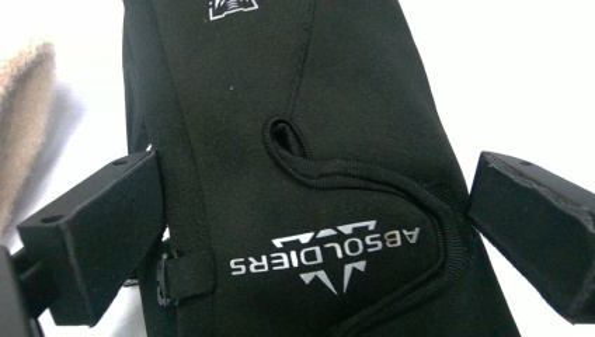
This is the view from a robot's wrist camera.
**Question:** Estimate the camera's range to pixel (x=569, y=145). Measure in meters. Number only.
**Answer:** 0.131

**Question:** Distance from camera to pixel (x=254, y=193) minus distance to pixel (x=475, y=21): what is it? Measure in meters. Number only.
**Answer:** -0.055

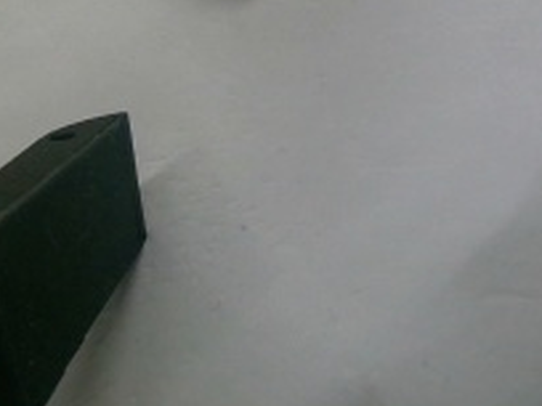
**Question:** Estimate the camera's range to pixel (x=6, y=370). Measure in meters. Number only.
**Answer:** 0.068

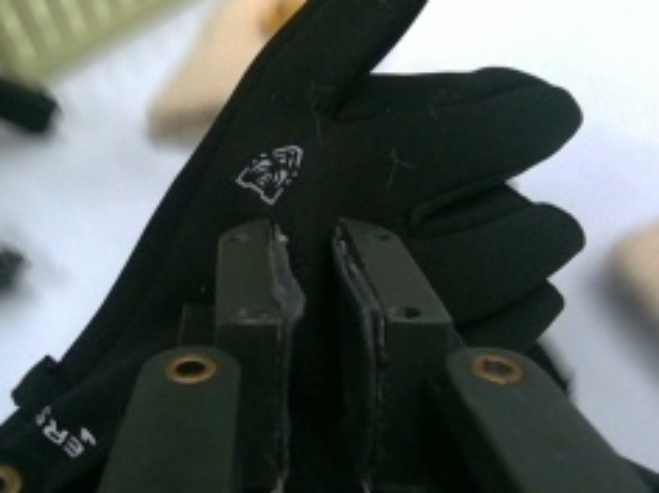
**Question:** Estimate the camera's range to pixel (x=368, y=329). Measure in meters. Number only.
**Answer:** 0.082

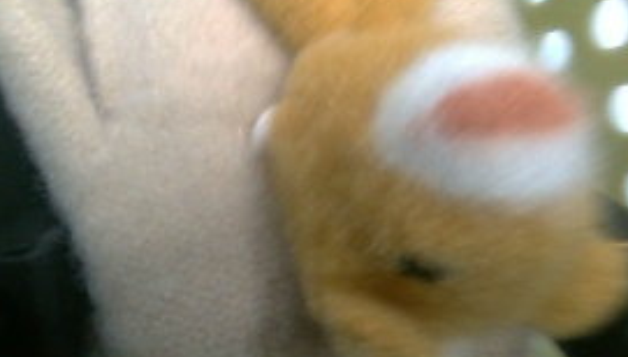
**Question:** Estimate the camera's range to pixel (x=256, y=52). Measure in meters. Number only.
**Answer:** 0.081

